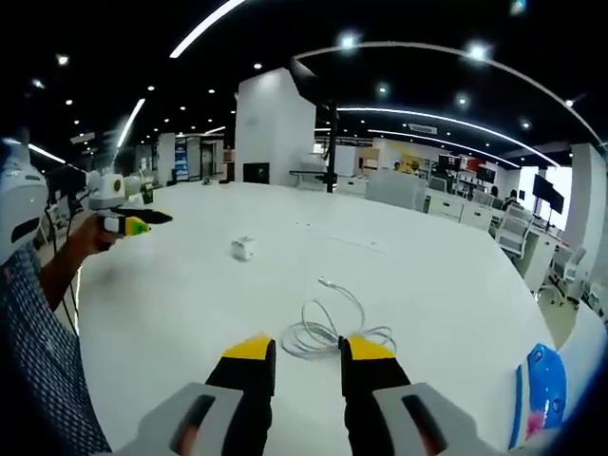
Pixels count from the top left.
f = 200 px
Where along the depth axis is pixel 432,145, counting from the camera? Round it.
Roughly 474cm
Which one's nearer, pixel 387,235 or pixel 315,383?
Pixel 315,383
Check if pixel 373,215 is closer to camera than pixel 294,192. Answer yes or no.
Yes
